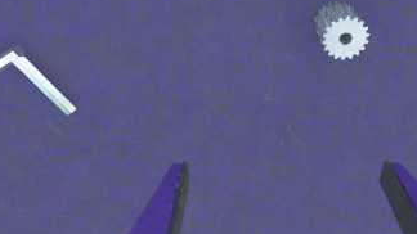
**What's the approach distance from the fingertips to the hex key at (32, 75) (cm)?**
6.0

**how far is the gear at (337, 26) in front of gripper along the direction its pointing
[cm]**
4.1

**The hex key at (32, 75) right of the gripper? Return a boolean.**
false

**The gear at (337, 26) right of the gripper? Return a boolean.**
true

